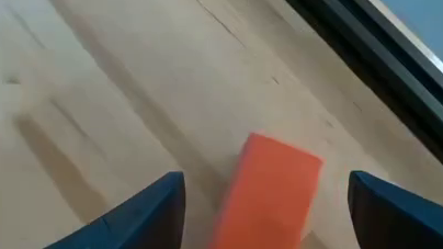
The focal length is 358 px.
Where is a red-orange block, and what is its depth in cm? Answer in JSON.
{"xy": [263, 217], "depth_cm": 12.0}
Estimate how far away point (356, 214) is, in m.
0.099
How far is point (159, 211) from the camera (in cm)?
8.1
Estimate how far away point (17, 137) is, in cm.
14.8
